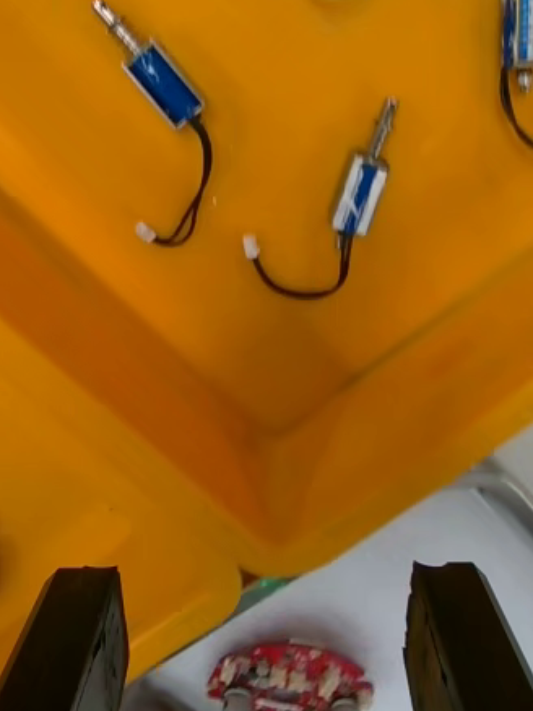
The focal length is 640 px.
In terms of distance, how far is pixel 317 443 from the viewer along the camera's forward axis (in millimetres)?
290

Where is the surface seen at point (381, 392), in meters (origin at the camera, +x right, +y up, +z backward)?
(0.050, -0.015, -0.283)

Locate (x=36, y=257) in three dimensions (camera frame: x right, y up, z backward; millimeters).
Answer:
(-91, 39, -249)

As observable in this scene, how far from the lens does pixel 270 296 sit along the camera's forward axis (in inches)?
10.95

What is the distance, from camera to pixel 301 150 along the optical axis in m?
0.247

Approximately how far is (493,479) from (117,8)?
254mm

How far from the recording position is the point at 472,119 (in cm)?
24.3

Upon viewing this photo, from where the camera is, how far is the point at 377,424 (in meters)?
0.271

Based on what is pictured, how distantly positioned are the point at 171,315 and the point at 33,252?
0.064 meters

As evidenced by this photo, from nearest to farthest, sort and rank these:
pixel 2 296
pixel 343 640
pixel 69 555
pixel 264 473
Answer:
pixel 2 296, pixel 264 473, pixel 69 555, pixel 343 640

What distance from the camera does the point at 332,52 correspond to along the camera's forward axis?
22.9 centimetres

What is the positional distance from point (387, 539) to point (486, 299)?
0.465 ft

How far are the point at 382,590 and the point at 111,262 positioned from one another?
9.07 inches

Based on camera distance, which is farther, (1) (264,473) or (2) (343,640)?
(2) (343,640)

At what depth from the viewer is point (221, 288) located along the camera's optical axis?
0.275 metres

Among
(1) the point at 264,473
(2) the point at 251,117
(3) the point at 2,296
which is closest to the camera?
(3) the point at 2,296

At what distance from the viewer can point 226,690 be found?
1.269ft

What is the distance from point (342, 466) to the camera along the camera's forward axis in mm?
269

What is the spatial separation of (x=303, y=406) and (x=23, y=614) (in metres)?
0.199

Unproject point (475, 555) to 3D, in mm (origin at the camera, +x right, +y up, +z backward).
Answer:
(112, -106, -353)

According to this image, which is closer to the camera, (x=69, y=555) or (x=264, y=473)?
(x=264, y=473)

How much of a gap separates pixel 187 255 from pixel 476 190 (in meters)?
0.124

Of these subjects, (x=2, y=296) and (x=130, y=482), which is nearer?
(x=2, y=296)
